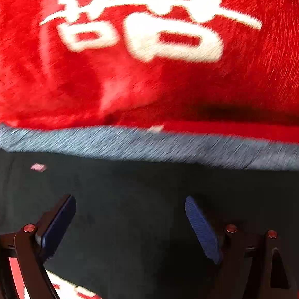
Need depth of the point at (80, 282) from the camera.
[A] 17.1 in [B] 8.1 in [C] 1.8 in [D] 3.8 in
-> [D]
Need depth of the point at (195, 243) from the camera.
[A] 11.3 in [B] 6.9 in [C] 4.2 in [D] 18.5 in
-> [C]
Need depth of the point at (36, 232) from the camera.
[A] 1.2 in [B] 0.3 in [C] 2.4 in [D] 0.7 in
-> [C]
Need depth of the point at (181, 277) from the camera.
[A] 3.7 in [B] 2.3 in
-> [A]
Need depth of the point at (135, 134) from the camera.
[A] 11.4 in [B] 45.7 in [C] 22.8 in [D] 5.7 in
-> [D]
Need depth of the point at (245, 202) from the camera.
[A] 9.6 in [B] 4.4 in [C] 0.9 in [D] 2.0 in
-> [B]
